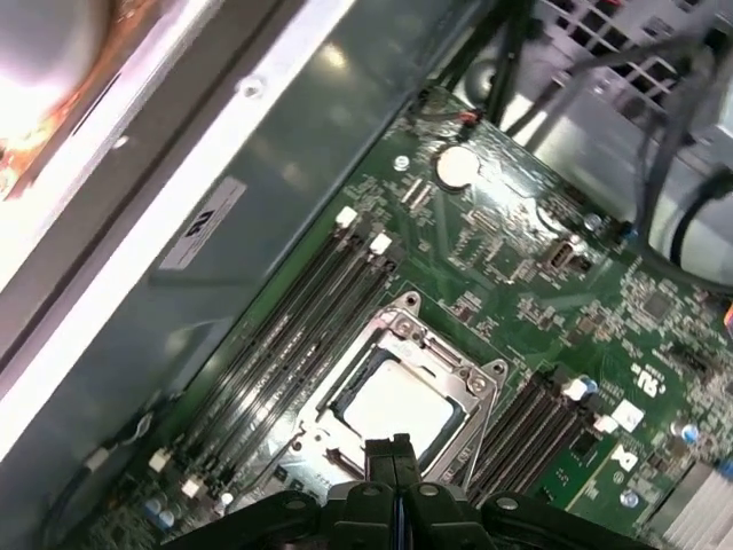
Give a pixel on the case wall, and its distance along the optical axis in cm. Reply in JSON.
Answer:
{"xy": [219, 150], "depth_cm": 8.1}

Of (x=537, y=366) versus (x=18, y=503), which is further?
(x=537, y=366)

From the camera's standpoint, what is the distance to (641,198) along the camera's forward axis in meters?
0.18

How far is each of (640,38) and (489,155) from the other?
0.08 meters

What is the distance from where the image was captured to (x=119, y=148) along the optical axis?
0.08m

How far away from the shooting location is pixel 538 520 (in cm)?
9.9

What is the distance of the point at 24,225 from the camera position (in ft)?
0.84

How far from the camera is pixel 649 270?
22.8 centimetres

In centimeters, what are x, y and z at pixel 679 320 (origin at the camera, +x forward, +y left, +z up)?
(22.7, -15.9, -2.0)

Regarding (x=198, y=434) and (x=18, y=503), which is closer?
(x=18, y=503)

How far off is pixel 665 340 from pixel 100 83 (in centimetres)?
33.3

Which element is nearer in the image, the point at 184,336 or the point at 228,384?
the point at 184,336

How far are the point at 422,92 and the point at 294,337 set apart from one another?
5.42 inches

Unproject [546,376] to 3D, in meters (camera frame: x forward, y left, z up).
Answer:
(0.216, -0.087, -0.046)

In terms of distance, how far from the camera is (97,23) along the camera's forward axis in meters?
0.24

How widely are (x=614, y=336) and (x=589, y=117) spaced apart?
11.7 centimetres

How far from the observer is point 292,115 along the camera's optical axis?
0.12m

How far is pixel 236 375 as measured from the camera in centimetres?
23.1
